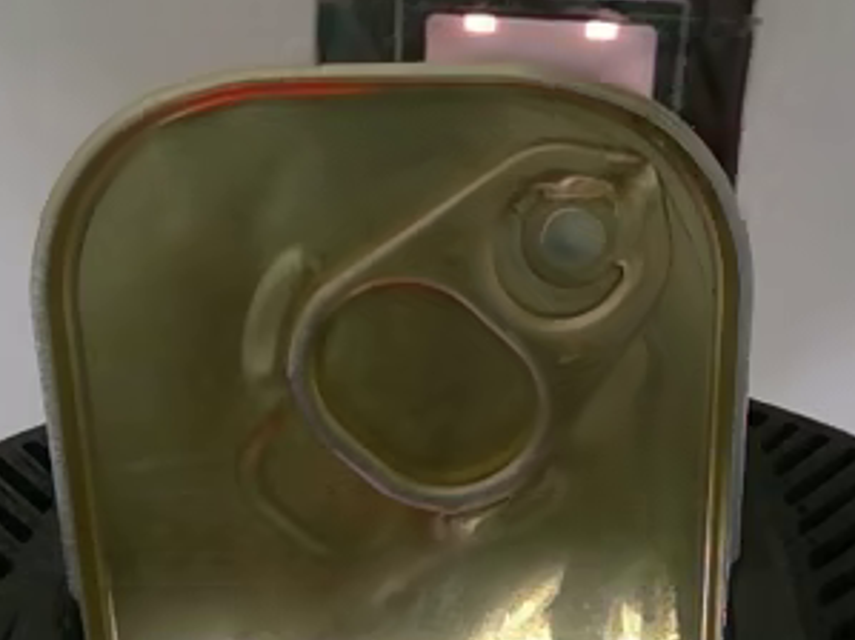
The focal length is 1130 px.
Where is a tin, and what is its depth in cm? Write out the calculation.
Pixel: (410, 598)
Edges: (67, 555), (724, 555)
Size in pixels = 724 - 67 = 657 px
Actual size ≈ 5.2 cm
Distance = focal length * actual size / size in pixels = 1130 * 5.2 / 657 = 8.9 cm
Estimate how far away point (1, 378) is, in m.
0.205
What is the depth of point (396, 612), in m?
0.090
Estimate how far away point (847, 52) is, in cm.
17.6
